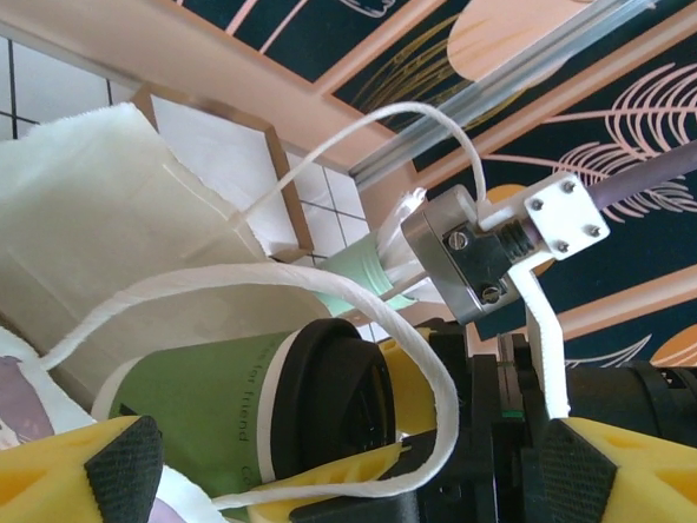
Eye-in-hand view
Now determine: the surface at column 232, row 502 or the surface at column 360, row 271, which is farther from the camera?
a: the surface at column 232, row 502
b: the surface at column 360, row 271
b: the surface at column 360, row 271

What is the Euclidean distance between the surface at column 683, row 338 and the surface at column 526, row 471?
a: 67.6cm
b: 31.9cm
a: 67.6cm

From this vantage point, how far off is the surface at column 507, row 59?
a: 271.0cm
b: 80.4cm
c: 147.6cm
b: 80.4cm

So how far away from us is the surface at column 683, row 338 in this picture?
a: 32.9cm
b: 65.0cm
b: 65.0cm

